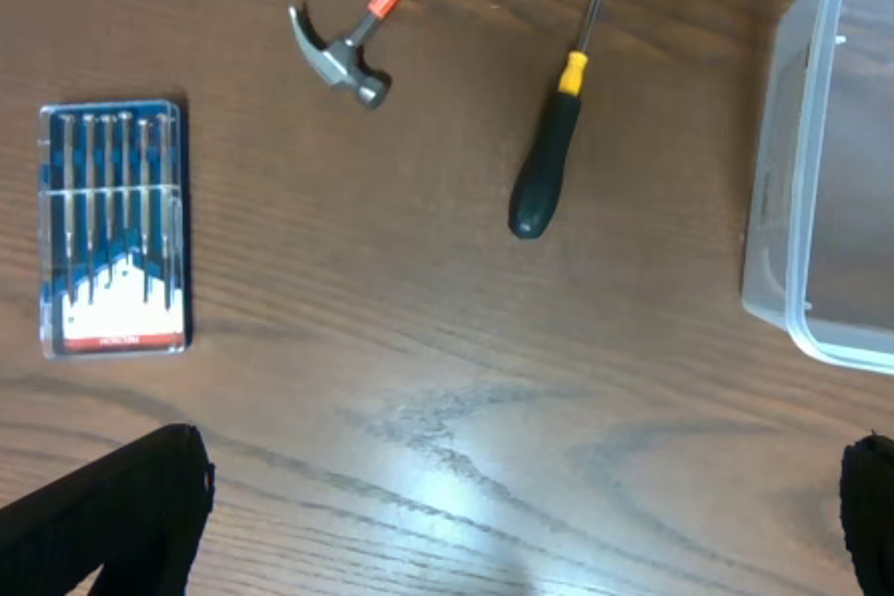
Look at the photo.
Q: The hammer located at (333, 57): how do the jaws need to move on all three axes to get there?
Options: left: 10.3 centimeters; up: 0.6 centimeters; forward: 27.8 centimeters | right: 10.3 centimeters; up: 0.6 centimeters; forward: 27.8 centimeters
A: left: 10.3 centimeters; up: 0.6 centimeters; forward: 27.8 centimeters
Q: How far forward is the screwdriver located at (534, 201), measured from the fingertips along where the gripper points?
Options: 23.5 centimeters | 33.6 centimeters
A: 23.5 centimeters
Q: What left-right shift would put the TCP in line with the screwdriver located at (534, 201) in centimeters?
A: Right: 0.3 centimeters.
